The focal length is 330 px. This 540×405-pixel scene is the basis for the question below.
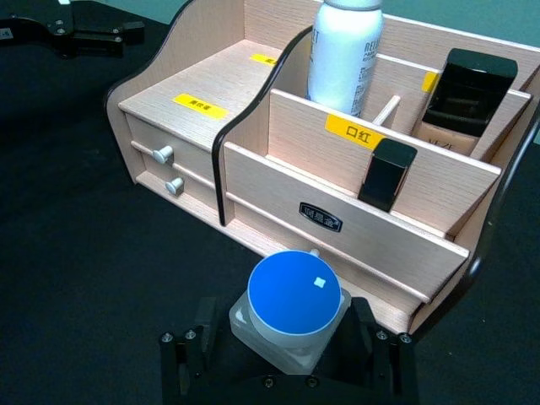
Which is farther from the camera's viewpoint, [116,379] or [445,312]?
[116,379]

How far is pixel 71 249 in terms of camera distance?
26.9 cm

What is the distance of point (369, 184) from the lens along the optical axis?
0.185m

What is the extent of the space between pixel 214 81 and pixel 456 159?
0.678ft

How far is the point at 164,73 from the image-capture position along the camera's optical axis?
0.294 meters

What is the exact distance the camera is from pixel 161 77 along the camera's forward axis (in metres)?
0.293

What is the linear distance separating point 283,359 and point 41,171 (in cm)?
30.2

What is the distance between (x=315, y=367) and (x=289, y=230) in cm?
9.1

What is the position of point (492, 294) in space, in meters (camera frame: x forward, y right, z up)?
(0.249, 0.170, -0.070)

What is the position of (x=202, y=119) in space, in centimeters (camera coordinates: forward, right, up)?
(25.6, -5.0, 6.4)

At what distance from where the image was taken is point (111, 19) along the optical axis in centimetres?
62.7

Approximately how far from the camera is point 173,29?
283mm

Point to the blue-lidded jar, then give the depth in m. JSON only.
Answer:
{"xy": [293, 305], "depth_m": 0.183}

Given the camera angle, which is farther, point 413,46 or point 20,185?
point 20,185

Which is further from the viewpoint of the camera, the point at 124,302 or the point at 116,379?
the point at 124,302

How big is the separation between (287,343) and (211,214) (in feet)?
0.471

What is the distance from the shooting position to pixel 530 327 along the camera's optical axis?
0.233m

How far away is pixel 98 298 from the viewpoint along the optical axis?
0.241 m
